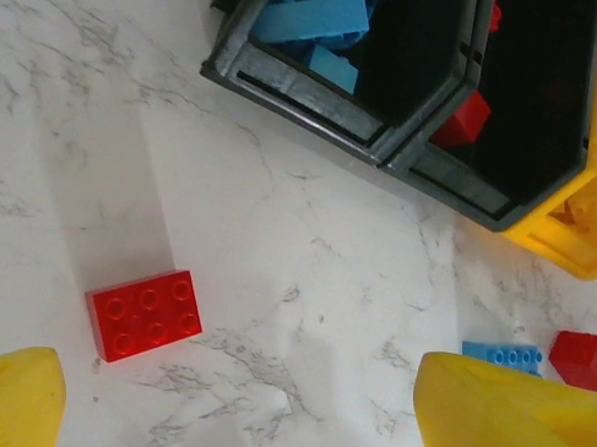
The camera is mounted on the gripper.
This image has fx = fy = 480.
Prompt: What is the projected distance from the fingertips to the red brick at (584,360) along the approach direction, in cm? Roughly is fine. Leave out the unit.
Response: 21

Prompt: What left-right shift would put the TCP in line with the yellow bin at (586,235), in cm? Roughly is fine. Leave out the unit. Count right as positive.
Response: 26

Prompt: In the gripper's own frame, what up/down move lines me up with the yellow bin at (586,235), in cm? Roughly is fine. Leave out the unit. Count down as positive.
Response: 11

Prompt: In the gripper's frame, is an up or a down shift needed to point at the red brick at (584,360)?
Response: down

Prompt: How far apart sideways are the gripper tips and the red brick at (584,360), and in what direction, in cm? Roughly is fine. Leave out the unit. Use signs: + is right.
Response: 27

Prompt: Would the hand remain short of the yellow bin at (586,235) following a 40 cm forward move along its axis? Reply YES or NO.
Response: NO.

